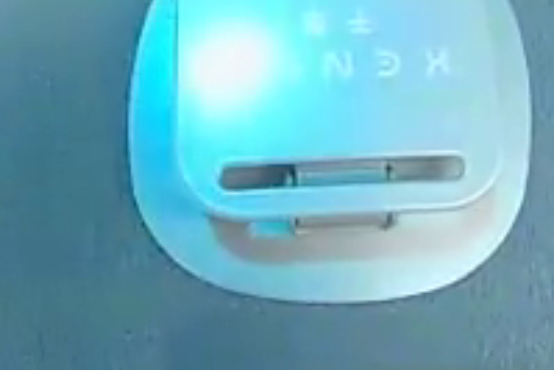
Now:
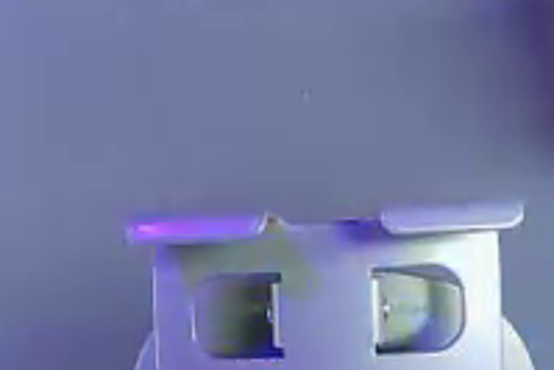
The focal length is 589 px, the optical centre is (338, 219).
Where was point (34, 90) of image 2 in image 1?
out of view
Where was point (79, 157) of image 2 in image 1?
out of view
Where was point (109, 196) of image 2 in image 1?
out of view
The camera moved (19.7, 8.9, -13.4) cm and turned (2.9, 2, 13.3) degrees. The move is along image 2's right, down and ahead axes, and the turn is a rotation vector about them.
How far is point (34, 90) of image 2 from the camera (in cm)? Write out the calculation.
In image 1: out of view, so can't triangulate
Estimated depth ≈ 24.9 cm
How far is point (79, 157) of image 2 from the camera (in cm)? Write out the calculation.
In image 1: out of view, so can't triangulate
Estimated depth ≈ 24.6 cm
